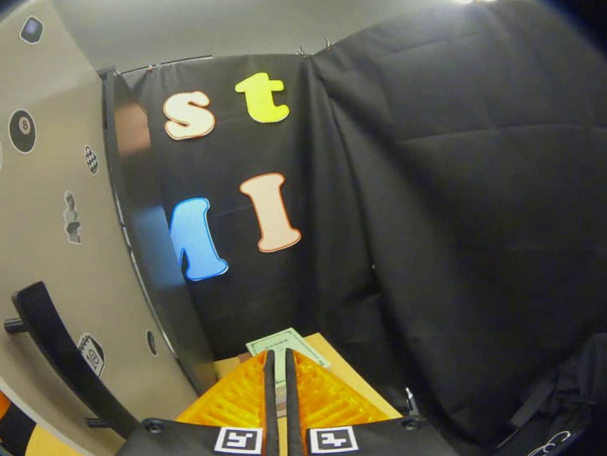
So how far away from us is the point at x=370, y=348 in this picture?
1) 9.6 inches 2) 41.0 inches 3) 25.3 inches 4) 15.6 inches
2
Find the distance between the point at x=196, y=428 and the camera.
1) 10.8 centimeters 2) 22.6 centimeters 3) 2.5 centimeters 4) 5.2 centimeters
4
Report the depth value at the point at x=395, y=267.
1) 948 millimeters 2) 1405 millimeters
1
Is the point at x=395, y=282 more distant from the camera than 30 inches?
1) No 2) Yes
2
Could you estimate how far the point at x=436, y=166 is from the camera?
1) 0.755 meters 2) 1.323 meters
1
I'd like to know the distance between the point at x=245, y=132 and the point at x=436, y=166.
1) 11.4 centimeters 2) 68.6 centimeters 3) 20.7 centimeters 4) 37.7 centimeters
2
